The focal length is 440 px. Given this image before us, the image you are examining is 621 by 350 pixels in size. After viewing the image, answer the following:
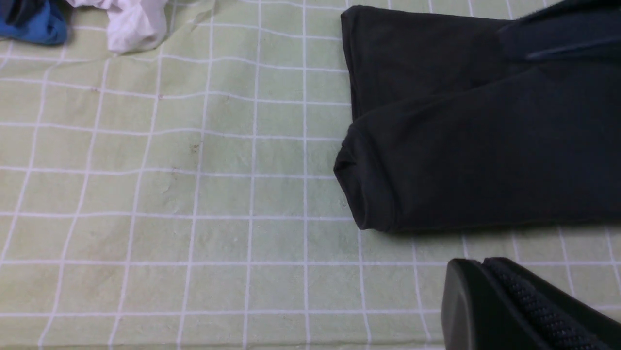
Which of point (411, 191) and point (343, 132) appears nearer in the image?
point (411, 191)

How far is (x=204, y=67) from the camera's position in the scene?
42.0 cm

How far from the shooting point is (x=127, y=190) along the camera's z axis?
37.1cm

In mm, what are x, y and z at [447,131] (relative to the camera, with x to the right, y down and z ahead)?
(118, -42, 382)

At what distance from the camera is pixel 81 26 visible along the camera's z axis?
1.408 ft

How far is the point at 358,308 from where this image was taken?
361mm

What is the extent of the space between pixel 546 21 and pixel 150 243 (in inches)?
17.32

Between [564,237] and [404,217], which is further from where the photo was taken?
[564,237]

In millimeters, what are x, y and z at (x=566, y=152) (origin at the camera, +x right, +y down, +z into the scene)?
(234, -26, 406)

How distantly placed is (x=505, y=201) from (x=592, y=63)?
19.4 centimetres

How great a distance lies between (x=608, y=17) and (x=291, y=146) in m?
0.329

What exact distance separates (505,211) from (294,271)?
18.7cm

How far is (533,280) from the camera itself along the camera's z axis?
0.103 m

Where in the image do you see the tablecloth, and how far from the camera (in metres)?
[146, 195], 0.370 metres

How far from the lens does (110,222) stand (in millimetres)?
359

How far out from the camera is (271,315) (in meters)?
0.350

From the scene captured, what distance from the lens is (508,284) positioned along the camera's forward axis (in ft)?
0.332

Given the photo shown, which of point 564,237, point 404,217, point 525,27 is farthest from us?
point 525,27

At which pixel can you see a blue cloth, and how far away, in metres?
(34,24), 0.397 metres
